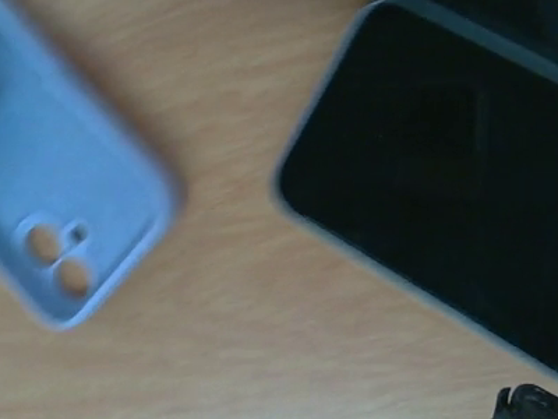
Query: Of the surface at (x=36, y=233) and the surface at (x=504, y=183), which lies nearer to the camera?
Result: surface at (x=504, y=183)
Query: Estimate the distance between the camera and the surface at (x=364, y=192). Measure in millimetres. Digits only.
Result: 167
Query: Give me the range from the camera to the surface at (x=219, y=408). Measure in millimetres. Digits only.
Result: 197
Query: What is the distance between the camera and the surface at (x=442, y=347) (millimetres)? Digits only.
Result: 174
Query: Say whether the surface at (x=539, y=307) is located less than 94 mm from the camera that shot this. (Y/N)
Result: N.
